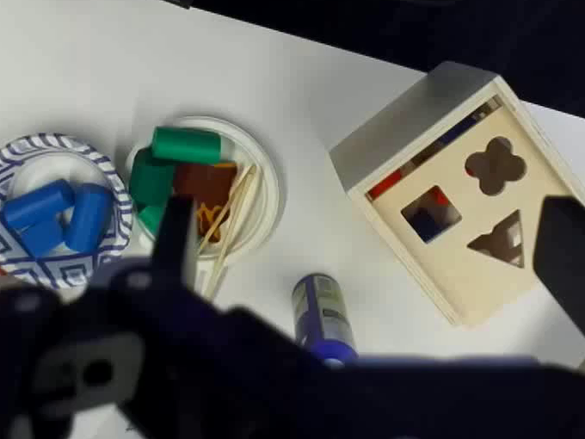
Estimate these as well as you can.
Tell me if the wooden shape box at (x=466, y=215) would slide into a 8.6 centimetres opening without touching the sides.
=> no
